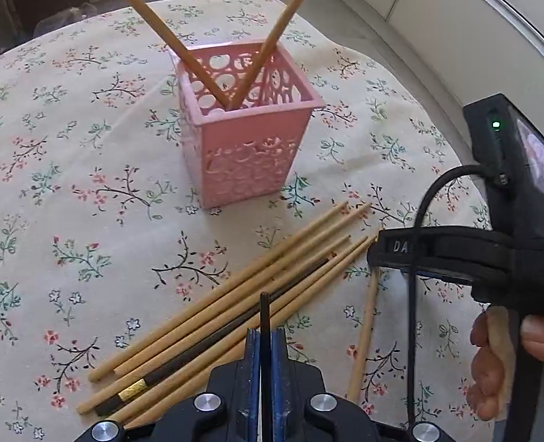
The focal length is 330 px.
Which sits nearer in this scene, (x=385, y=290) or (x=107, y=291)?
(x=107, y=291)

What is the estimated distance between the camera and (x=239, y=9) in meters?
0.40

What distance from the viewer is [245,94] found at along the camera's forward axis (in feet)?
0.70

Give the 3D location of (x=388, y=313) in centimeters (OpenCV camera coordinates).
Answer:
(9.1, 7.0, 23.6)

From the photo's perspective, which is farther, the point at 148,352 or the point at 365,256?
the point at 365,256

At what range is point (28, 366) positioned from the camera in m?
0.16

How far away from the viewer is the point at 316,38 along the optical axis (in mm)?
382

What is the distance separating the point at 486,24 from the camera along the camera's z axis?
57.1 cm

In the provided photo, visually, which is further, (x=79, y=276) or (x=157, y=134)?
(x=157, y=134)

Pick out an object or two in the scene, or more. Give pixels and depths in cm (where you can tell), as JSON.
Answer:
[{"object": "floral worktop", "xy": [29, 209], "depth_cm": 21.8}, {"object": "dark chopstick", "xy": [266, 416]}, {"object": "pink holder", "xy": [246, 145], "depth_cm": 19.3}]

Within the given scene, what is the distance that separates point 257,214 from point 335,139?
11.7 centimetres

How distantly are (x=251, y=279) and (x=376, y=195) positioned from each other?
5.60 inches

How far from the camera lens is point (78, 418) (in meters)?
0.16

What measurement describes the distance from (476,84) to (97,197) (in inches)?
34.38

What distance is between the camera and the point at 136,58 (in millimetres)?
311

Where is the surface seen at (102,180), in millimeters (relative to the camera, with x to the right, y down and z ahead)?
(-139, -37, 243)

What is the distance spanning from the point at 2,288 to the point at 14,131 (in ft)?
0.55

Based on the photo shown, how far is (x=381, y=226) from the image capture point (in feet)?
0.90
